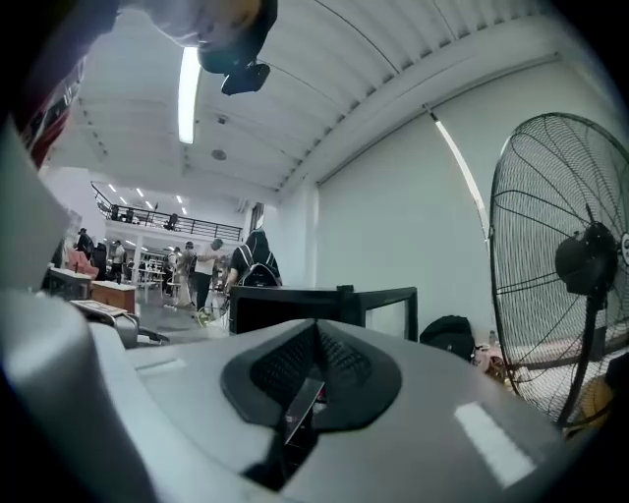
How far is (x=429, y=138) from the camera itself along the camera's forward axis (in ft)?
3.221

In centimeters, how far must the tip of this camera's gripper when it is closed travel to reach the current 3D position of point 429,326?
119.6

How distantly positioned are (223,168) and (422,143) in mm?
3006

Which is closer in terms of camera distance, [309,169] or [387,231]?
[387,231]

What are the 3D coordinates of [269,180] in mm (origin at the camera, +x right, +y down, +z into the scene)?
(-922, -1329, 2729)

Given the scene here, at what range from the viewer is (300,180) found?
7.969 feet

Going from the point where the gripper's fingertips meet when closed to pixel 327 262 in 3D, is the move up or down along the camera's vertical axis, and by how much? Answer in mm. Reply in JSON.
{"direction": "down", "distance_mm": 148}

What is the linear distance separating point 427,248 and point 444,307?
18.02 inches

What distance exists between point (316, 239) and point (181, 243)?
663.4 centimetres

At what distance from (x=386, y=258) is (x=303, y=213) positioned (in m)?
1.341

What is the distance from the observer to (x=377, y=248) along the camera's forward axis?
134.4 centimetres

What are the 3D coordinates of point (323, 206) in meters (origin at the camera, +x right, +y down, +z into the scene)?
(0.113, -0.590, 2.124)

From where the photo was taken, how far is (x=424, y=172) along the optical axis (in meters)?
1.042

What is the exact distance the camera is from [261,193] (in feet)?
9.604

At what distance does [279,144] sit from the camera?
191.2 cm

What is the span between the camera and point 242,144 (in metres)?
1.829

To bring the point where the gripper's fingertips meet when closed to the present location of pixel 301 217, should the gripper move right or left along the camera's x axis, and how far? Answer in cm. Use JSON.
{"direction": "left", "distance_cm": 21.3}

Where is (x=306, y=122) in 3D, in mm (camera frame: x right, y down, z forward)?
(-128, -1606, 1572)

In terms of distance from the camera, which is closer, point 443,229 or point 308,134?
point 443,229

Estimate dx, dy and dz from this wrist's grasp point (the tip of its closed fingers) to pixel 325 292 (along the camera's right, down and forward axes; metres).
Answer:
(0.031, 0.060, 0.252)

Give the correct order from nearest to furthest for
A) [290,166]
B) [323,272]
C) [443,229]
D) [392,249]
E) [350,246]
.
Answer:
[443,229], [392,249], [350,246], [323,272], [290,166]

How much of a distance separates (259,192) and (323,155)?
1.651 metres

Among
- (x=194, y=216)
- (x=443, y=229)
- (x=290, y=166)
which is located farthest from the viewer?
(x=194, y=216)

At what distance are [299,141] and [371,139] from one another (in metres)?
1.011

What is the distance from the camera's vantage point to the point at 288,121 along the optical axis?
60.66 inches

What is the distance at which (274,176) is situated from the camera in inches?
103.07

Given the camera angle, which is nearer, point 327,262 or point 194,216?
point 327,262
